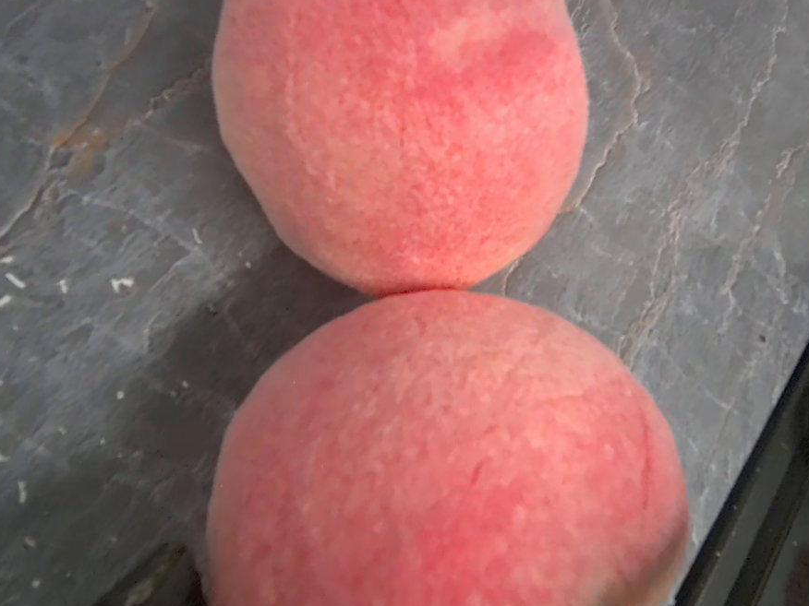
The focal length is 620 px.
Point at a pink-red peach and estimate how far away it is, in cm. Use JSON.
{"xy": [451, 500], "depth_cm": 8.1}
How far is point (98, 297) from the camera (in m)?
0.13
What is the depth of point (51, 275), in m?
0.12
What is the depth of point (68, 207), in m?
0.13
